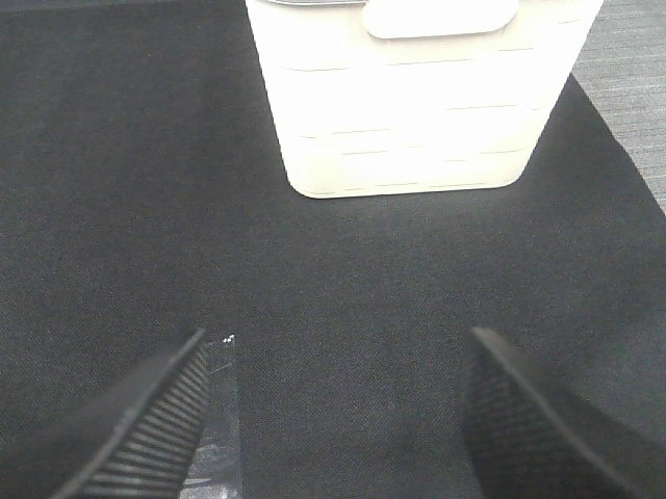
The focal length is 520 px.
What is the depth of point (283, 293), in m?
0.400
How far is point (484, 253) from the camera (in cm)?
41.9
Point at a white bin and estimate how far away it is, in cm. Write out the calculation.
Location: (399, 96)
Edge pixels: (269, 98), (557, 98)
Size in pixels = 557 - 269 = 288 px
Actual size ≈ 20.7 cm
Distance from the camera = focal length * actual size / size in pixels = 520 * 20.7 / 288 = 37.4 cm
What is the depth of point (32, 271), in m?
0.417
